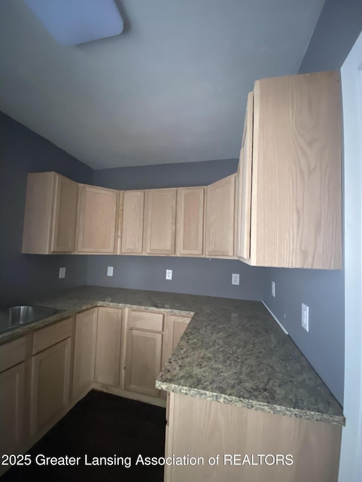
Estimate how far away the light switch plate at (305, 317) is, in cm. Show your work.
Edge pixels: (305, 304), (305, 330)
Physical span: about 13.1 cm
Apparent span = 330 - 304 = 26 px
Focal length: about 190 px
Distance = focal length * physical span / apparent span = 190 * 13.1 / 26 = 95.7 cm
